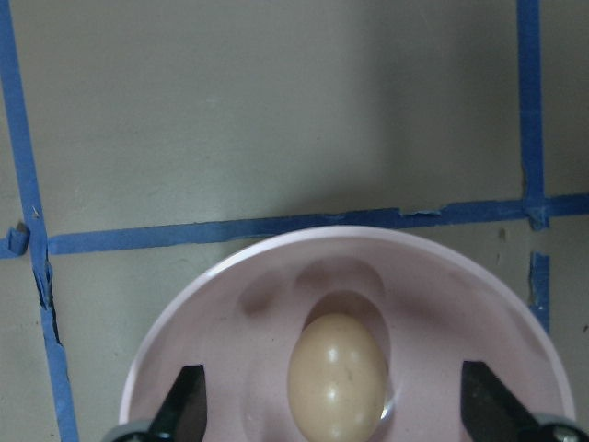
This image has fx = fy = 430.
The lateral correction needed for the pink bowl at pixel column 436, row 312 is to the right.
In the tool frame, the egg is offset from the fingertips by 4 mm right, 6 mm down and 11 mm forward.
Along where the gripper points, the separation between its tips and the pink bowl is 22 mm.
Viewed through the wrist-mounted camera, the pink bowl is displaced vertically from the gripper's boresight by 17 mm up.
